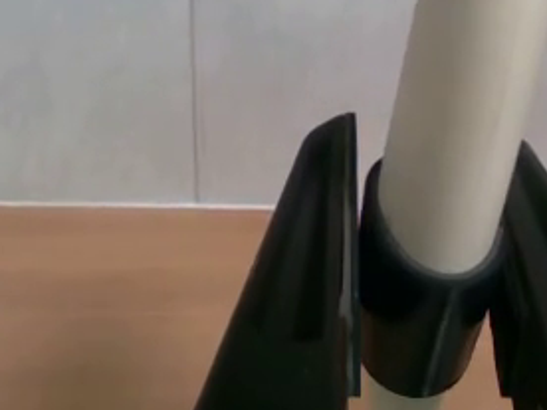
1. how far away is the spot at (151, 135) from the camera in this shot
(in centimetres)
~67.7 centimetres
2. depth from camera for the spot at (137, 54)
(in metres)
~0.618 metres
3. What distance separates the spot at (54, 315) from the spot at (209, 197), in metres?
~0.221 metres
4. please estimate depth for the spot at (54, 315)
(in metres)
~0.548 metres
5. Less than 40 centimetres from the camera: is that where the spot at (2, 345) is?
no
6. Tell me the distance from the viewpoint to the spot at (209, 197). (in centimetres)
~71.6 centimetres
